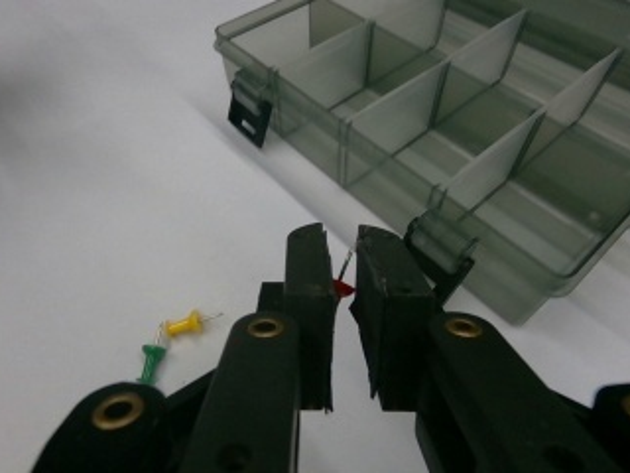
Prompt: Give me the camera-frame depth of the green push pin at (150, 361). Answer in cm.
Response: 15.8 centimetres, roughly.

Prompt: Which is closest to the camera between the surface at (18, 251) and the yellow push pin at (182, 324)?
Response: The yellow push pin at (182, 324) is in front.

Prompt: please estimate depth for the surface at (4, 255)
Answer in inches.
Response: 7.5 inches, roughly.

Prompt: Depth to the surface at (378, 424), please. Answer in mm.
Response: I'd estimate 147 millimetres.

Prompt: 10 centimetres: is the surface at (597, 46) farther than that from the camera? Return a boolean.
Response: true

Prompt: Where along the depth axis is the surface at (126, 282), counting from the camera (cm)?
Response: It's 18.1 centimetres away.

